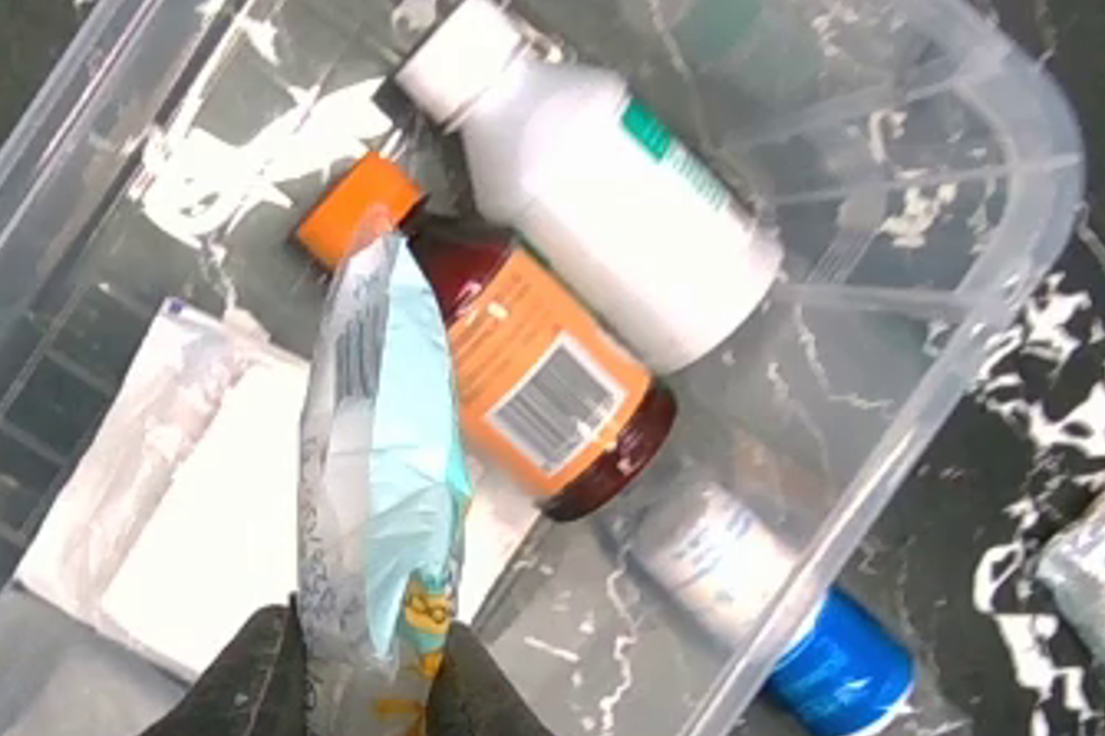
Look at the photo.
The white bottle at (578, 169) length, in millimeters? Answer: Approximately 100 millimeters.
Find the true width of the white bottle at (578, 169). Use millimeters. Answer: Approximately 40 millimeters.
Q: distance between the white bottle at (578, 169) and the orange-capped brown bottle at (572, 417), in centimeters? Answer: Straight line: 5.7 centimeters.
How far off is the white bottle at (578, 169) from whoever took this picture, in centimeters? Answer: It's roughly 30.0 centimeters from the lens.
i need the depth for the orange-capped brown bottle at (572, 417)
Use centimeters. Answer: 30.7 centimeters, roughly.
